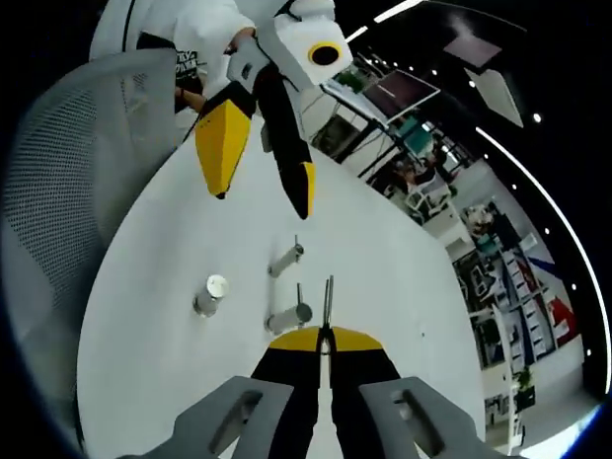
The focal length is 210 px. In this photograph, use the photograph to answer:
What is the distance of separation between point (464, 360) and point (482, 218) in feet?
14.03

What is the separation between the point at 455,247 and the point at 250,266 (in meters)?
3.97

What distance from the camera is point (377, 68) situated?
12.845 ft

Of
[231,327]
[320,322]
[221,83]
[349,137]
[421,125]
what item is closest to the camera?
[221,83]

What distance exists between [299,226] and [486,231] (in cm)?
447.2

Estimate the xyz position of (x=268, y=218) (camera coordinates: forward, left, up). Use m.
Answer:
(0.321, 0.057, 0.017)

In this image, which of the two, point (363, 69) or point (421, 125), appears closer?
point (421, 125)

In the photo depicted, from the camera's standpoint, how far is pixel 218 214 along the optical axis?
0.27 meters

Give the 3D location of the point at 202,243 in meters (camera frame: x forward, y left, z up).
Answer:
(0.232, 0.124, -0.016)

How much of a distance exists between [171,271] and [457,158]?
6.41 metres

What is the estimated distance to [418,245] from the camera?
676 mm

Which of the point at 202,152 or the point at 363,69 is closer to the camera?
the point at 202,152

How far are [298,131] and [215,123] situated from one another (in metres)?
0.12

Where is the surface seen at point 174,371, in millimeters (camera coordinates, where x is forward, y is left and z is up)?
(133, 124, -129)

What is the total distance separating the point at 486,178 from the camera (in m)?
3.95

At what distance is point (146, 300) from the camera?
0.15 metres

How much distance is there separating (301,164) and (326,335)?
0.430 feet

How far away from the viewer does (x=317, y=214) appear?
404 millimetres

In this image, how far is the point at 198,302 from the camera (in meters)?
0.18

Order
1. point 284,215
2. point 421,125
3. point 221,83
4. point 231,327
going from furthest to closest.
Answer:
point 421,125 → point 284,215 → point 231,327 → point 221,83

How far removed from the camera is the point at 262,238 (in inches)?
11.49

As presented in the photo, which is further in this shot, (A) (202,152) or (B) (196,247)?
(B) (196,247)

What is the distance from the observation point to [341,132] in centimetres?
243.3
